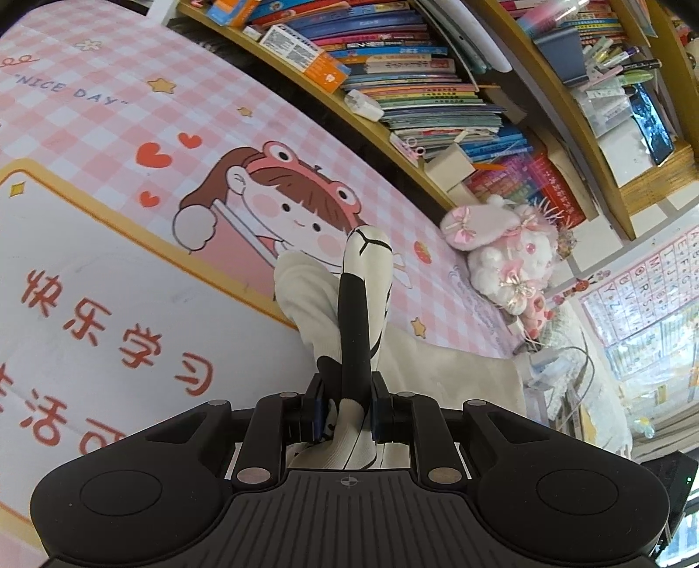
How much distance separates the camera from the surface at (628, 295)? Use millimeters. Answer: I'd say 944 millimeters.
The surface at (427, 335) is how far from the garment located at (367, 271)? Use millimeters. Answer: Around 213 millimeters, point to point.
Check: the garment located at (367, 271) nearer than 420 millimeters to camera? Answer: Yep
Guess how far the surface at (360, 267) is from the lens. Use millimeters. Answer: The surface at (360, 267) sits about 171 millimeters away.
